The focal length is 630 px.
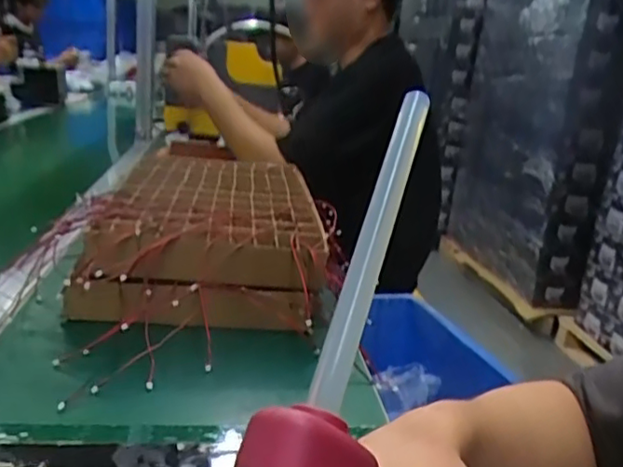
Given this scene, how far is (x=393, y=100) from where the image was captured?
131.7cm

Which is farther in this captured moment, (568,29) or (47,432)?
(568,29)

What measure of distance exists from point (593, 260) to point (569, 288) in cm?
21.7

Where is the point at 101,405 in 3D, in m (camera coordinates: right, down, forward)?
(-0.168, 0.137, 0.501)

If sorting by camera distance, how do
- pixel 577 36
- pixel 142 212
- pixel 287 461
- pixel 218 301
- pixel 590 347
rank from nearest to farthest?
pixel 287 461 < pixel 218 301 < pixel 142 212 < pixel 577 36 < pixel 590 347

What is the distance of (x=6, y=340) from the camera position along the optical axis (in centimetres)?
59.2

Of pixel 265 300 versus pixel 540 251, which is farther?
pixel 540 251

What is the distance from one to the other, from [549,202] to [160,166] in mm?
1949

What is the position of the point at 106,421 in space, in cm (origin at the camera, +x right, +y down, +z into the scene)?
(-15.7, 14.5, 48.1)

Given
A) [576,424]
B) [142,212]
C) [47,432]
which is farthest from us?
[142,212]

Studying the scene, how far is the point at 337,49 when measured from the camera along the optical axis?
1.210 meters

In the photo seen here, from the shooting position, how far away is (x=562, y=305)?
96.89 inches

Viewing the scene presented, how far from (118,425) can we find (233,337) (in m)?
0.180

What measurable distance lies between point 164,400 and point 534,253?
238.4 centimetres

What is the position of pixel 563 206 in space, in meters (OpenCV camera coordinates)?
(0.989, -0.104, 2.456)

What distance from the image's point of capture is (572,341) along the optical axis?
7.977 ft

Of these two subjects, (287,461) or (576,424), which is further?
(576,424)

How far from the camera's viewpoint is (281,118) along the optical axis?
5.528 ft

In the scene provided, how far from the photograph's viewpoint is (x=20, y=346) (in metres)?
0.583

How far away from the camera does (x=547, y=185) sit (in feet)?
8.181

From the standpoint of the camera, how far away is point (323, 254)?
64.8cm

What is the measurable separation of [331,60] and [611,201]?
1.438m

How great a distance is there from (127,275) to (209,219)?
0.447ft
